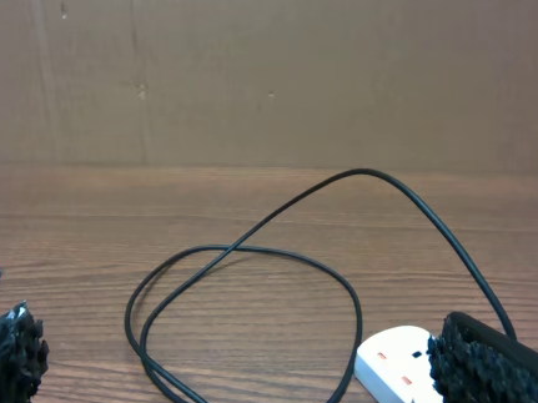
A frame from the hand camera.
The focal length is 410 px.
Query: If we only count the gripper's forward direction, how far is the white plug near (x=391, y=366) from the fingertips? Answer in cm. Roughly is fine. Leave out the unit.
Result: 13
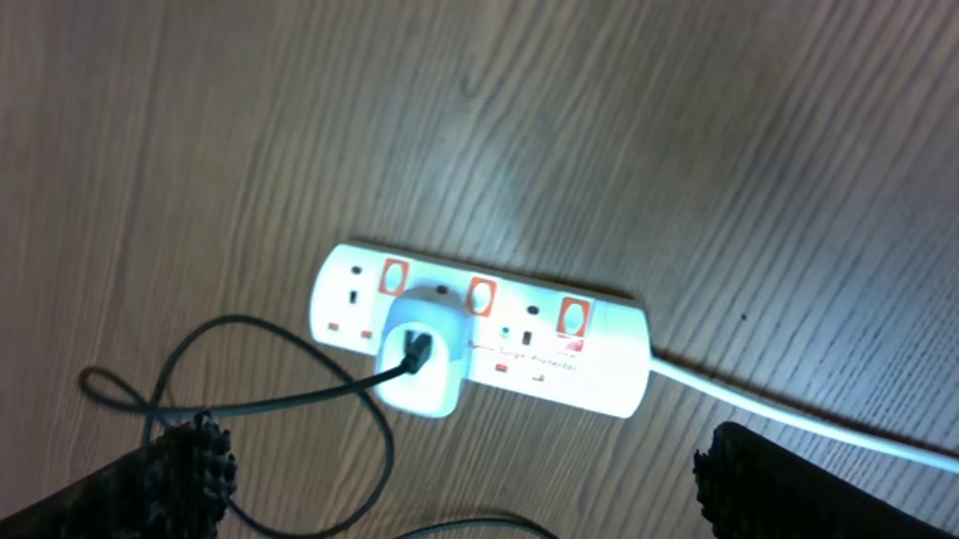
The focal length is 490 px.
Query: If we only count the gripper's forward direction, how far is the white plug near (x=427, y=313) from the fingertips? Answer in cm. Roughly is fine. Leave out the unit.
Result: 15
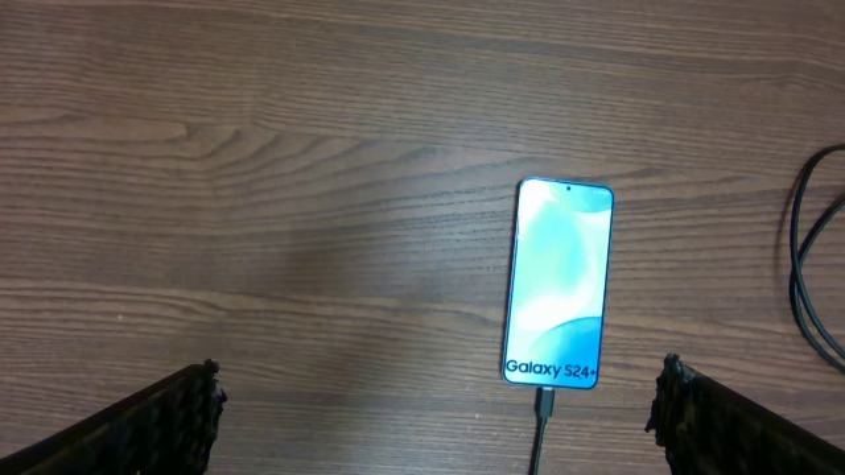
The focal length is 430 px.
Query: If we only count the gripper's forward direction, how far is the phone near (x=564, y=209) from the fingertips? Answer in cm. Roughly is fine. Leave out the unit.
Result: 24
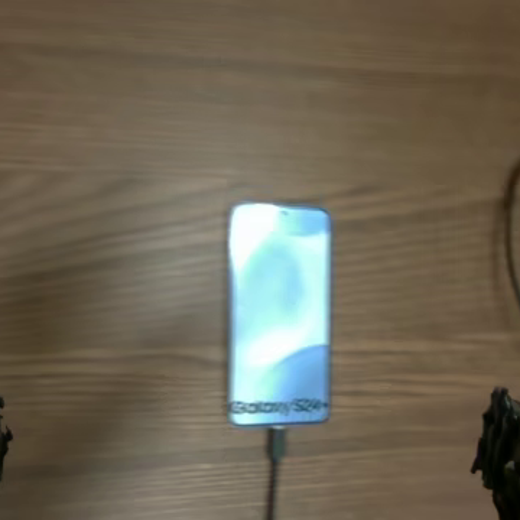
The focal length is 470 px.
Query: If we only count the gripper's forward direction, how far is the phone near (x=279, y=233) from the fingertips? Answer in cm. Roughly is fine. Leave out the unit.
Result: 24
